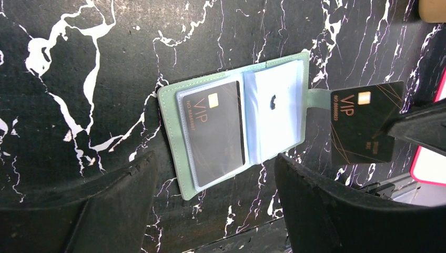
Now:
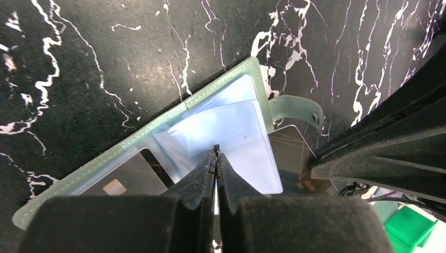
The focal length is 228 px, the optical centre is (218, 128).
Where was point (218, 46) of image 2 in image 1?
[281, 46]
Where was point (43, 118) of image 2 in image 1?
[184, 44]
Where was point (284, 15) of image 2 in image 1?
[320, 44]
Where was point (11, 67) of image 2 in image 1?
[186, 8]
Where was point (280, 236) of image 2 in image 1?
on the gripper
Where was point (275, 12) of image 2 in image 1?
[316, 40]
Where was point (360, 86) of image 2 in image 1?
hidden
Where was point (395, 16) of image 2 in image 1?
[385, 77]
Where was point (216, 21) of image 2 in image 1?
[284, 31]
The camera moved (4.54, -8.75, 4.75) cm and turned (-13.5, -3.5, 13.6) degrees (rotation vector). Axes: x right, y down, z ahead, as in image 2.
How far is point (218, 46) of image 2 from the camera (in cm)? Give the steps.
Match in image 1: (281, 46)
Lens distortion: small
Corrected for the turn = (281, 46) rotated by (13.5, 3.5, -13.6) degrees = (274, -41)
Disparity in y = -41 - 46 = -87 px
Pixels from centre = -41 - 128 = -169 px
Depth = (focal length * move down - pixels from centre * move ahead) / disparity = (228 * (-8.75) - (-169) * 4.75) / (-87) = (-1995 - (-802.75)) / (-87) = -1192.25 / (-87) = 13.7 cm
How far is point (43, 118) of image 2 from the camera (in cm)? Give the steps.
Match in image 1: (184, 44)
Lens distortion: small
Corrected for the turn = (184, 44) rotated by (13.5, 3.5, -13.6) degrees = (167, -12)
Disparity in y = -12 - 118 = -130 px
Pixels from centre = -12 - 128 = -140 px
Depth = (focal length * move down - pixels from centre * move ahead) / disparity = (228 * (-8.75) - (-140) * 4.75) / (-130) = (-1995 - (-665)) / (-130) = -1330 / (-130) = 10.2 cm
